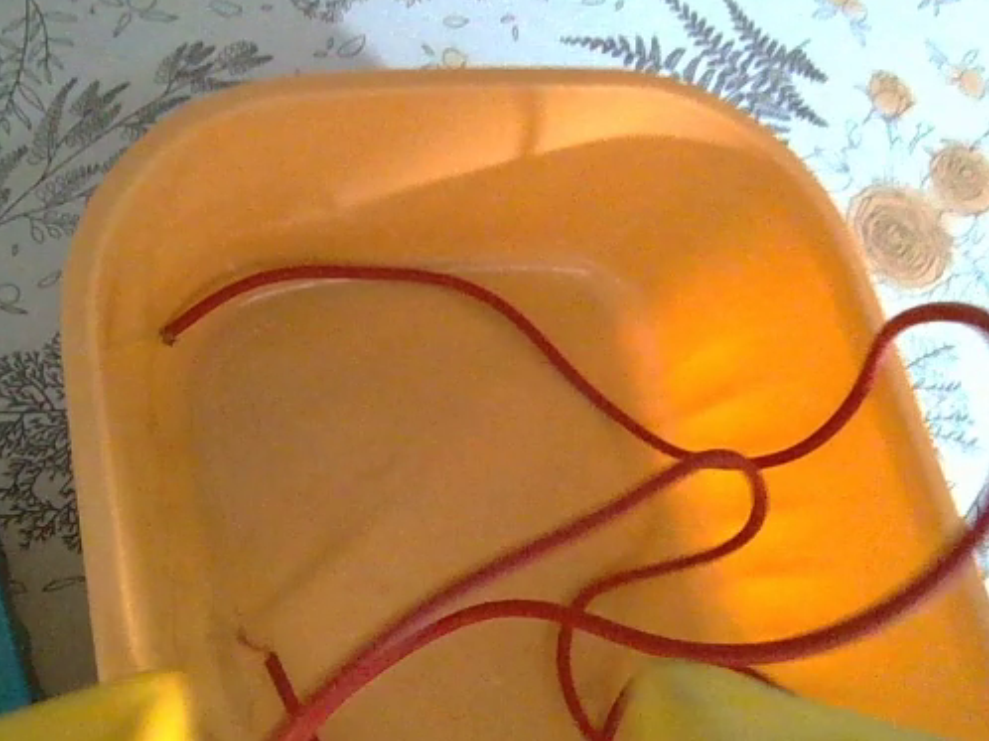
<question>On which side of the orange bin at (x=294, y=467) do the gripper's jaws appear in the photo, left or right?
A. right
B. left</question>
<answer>A. right</answer>
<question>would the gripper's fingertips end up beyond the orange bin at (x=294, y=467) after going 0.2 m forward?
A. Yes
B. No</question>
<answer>A. Yes</answer>
